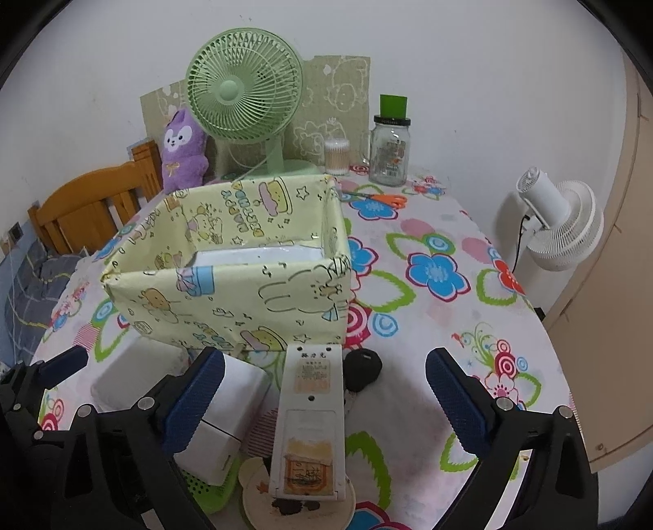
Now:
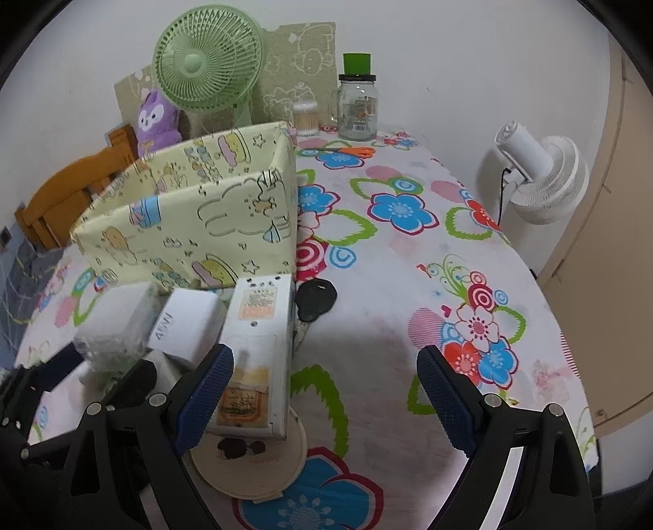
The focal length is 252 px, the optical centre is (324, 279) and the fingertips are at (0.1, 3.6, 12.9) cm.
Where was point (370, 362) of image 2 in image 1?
[411, 429]
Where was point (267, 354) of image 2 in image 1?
[328, 429]
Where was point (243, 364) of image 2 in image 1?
[305, 439]
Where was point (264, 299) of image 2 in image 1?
[318, 371]
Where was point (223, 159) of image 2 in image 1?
[263, 207]
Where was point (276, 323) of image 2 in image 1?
[333, 399]
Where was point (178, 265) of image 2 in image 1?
[225, 331]
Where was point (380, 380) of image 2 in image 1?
[419, 445]
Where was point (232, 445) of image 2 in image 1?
[289, 505]
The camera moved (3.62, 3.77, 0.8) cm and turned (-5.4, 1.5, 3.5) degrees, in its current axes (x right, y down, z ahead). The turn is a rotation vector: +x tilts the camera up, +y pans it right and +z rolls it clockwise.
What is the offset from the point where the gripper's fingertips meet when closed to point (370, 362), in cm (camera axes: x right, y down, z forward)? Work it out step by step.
Same point in image 1: (411, 429)
Lens distortion: too large to triangulate
Depth ≈ 15.9 cm
Right of the camera ≈ 3.1 cm
Down from the camera ≈ 5.5 cm
From the fingertips = (right, down, depth) − fingertips = (3.1, 5.5, 15.9) − (0.1, 3.6, 12.9) = (3.0, 1.9, 3.0) cm
If I closed now, would that point be between the fingertips? no
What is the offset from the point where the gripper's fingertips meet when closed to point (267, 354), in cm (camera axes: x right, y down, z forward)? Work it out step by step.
Same point in image 1: (328, 429)
Lens distortion: significant, but it mostly cancels in the depth
Corrected for the turn = (328, 429) rotated by (5.4, -1.5, -3.5) degrees = (329, 398)
Disparity in x = 329 − 267 = 62 px
Pixels from centre = 329 − 324 = 5 px
Depth = (focal length × move right − pixels from centre × move ahead) / disparity = (252 × 3.62 − 5 × 0.8) / 62 = (912.24 − 4) / 62 = 908.24 / 62 = 14.6 cm
Right of the camera ≈ -3.4 cm
Down from the camera ≈ 4.5 cm
From the fingertips = (right, down, depth) − fingertips = (-3.4, 4.5, 14.6) − (0.1, 3.6, 12.9) = (-3.5, 0.9, 1.7) cm
If I closed now, would that point be between the fingertips? maybe
